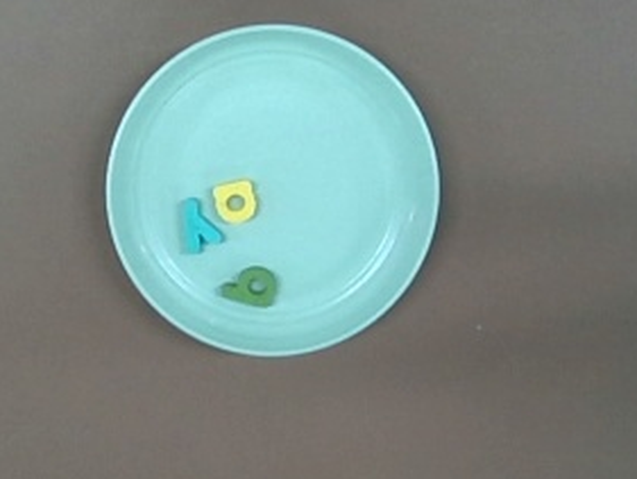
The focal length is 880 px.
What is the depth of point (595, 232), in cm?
55.8
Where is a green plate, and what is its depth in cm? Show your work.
Position in the image: (338, 148)
Edge pixels: (105, 191), (440, 191)
Span in pixels = 440 − 105 = 335 px
True span ≈ 19.9 cm
Distance = focal length × true span / span in pixels = 880 × 19.9 / 335 = 52.3 cm
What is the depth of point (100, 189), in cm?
54.5
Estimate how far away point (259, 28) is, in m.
0.492
